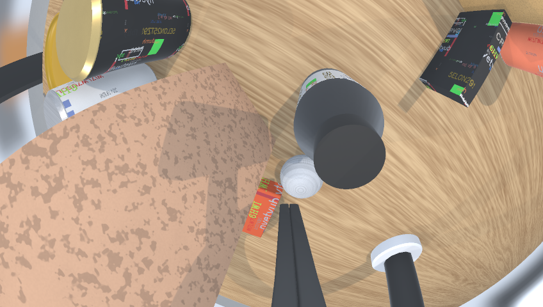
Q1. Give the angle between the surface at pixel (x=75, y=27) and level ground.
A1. Around 0°

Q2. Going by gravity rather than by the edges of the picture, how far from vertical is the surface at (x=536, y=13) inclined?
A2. Around 0°

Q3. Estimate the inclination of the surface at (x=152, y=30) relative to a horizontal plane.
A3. Around 90°

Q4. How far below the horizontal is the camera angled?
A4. Around 58°

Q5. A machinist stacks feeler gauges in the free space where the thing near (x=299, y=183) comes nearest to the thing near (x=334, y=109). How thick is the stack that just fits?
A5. Around 3.0cm

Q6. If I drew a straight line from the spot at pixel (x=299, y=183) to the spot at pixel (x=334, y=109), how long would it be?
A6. Around 9.8cm

